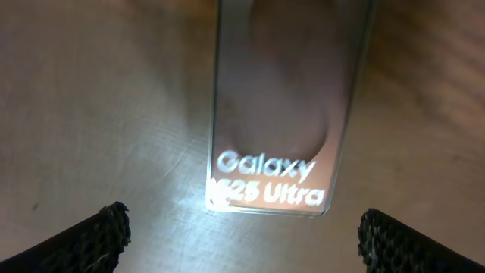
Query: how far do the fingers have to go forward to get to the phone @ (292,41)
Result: I'd say 6.5 cm.
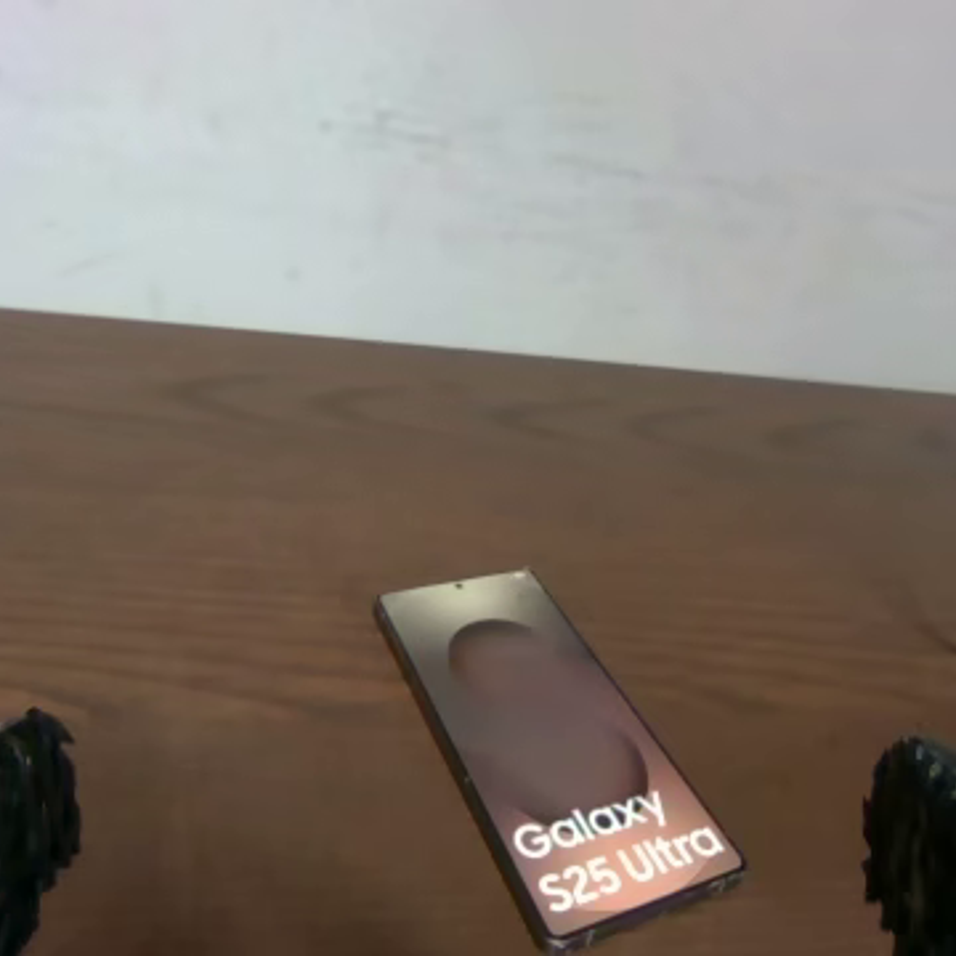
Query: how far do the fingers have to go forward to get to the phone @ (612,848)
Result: I'd say 12.6 cm.
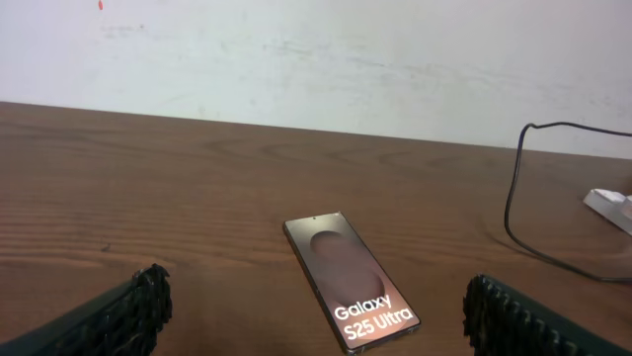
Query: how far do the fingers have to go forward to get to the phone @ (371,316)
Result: I'd say 12.5 cm.
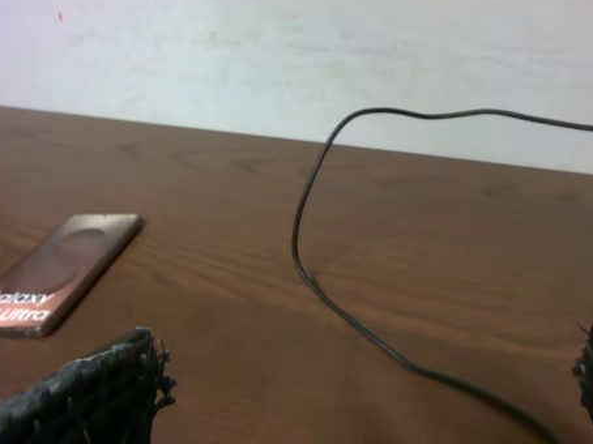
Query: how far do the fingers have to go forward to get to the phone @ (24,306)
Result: I'd say 19.0 cm.
